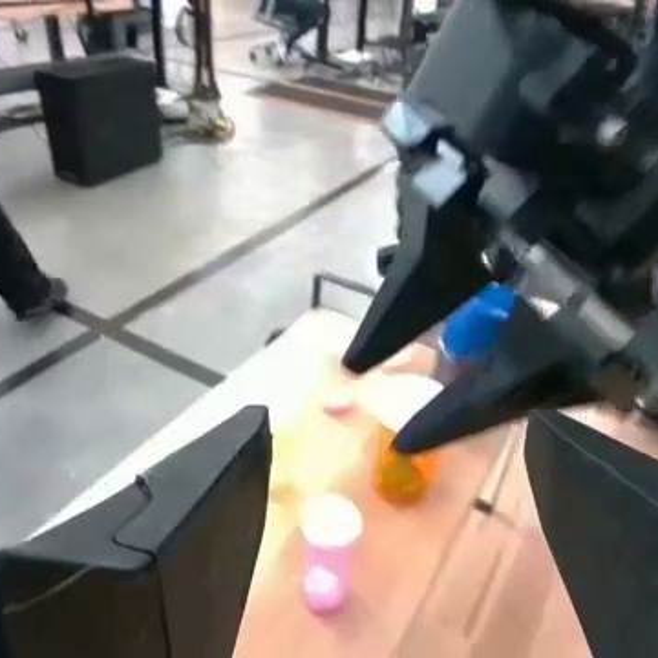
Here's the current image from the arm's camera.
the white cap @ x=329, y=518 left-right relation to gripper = Left
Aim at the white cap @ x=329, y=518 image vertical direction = Down
